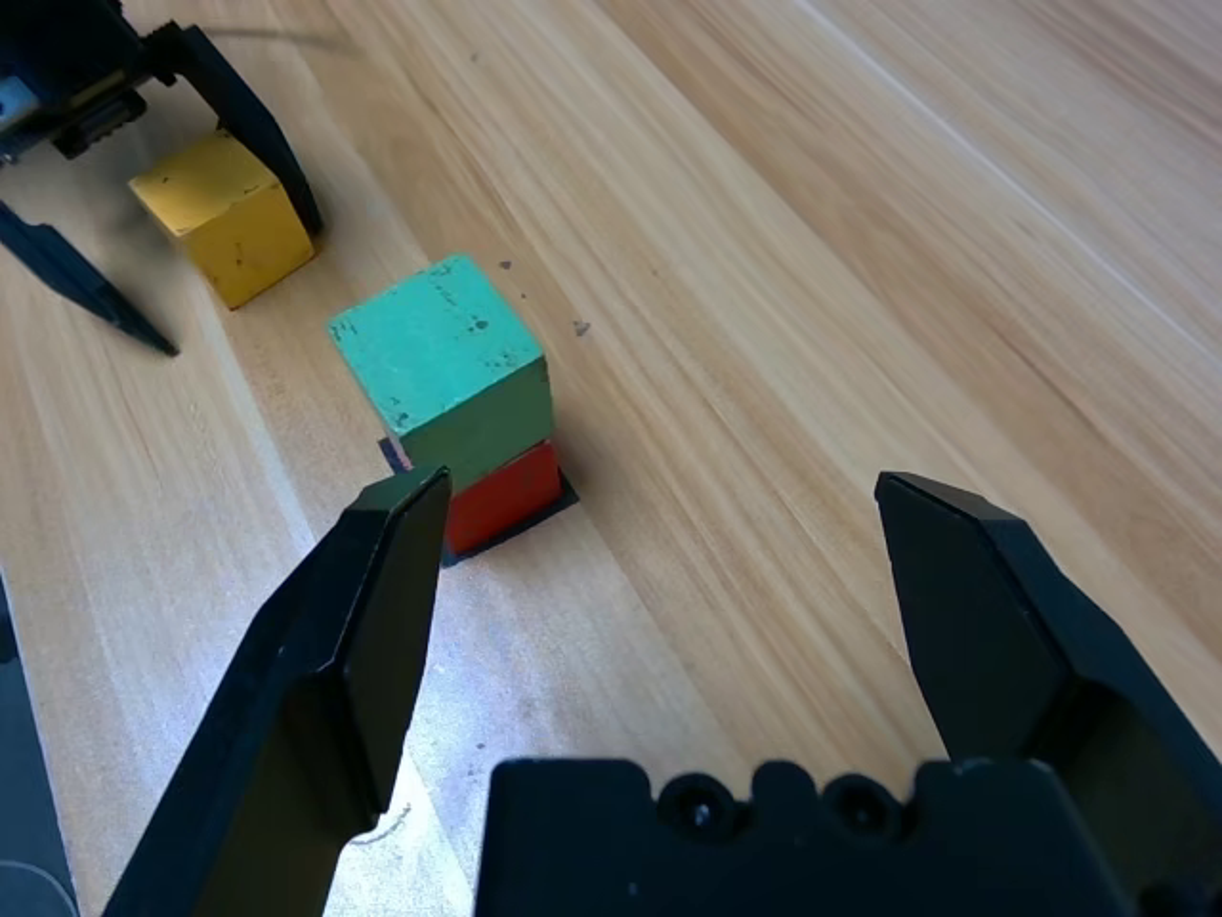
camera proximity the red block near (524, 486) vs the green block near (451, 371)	the green block
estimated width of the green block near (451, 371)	4.0 cm
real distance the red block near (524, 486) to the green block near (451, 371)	5.7 cm
